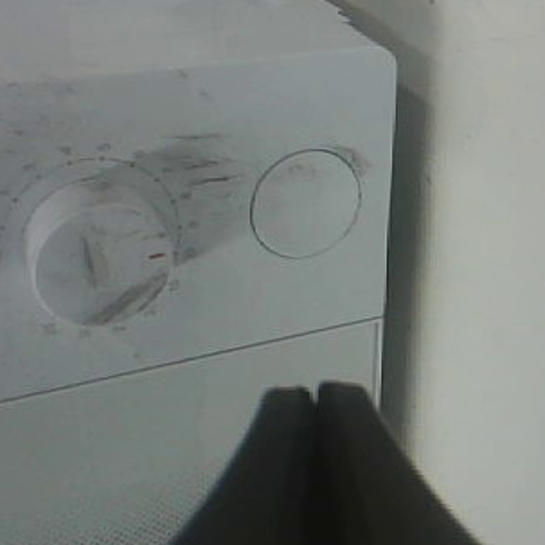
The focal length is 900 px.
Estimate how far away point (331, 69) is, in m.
0.254
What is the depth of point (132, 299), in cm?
24.0
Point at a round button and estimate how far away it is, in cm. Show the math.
Position in the image: (306, 198)
Edges: (264, 245), (346, 163)
Size in pixels = √((346 - 264)² + (245 - 163)²) = 116 px
True size ≈ 3.4 cm
Distance from the camera = focal length × true size / size in pixels = 900 × 3.4 / 116 = 26.4 cm
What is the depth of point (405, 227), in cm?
31.0
